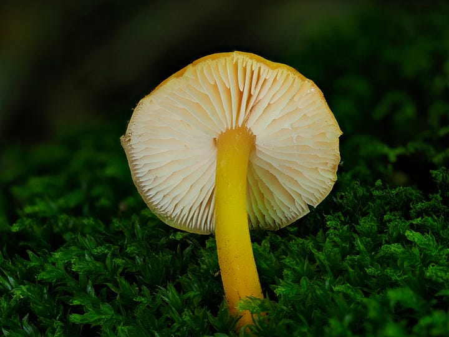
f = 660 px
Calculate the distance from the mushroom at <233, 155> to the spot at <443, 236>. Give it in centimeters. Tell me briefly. Straight-line distance, the mushroom at <233, 155> to the spot at <443, 236>: 3.8 centimeters.
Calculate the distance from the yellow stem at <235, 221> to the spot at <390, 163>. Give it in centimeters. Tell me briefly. Straight-line distance, the yellow stem at <235, 221> to the spot at <390, 163>: 5.0 centimeters.
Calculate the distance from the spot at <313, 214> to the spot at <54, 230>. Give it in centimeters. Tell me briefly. Straight-line distance, the spot at <313, 214> to the spot at <54, 230>: 5.4 centimeters.
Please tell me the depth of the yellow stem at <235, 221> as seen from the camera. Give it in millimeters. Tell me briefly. From where the picture was taken, the yellow stem at <235, 221> is about 112 millimeters away.
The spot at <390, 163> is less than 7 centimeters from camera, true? no
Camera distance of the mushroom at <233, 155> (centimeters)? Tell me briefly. Relative to the camera, the mushroom at <233, 155> sits at a depth of 11.4 centimeters.
